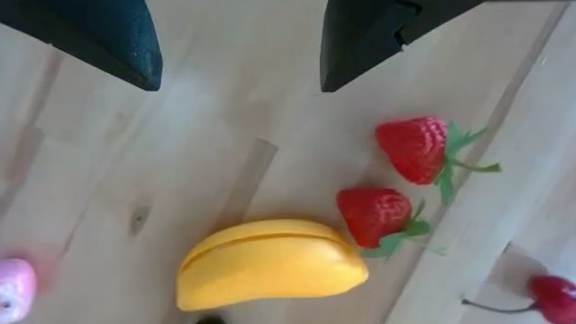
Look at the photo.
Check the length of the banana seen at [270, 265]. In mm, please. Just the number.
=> 86
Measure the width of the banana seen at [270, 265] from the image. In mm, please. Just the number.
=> 35
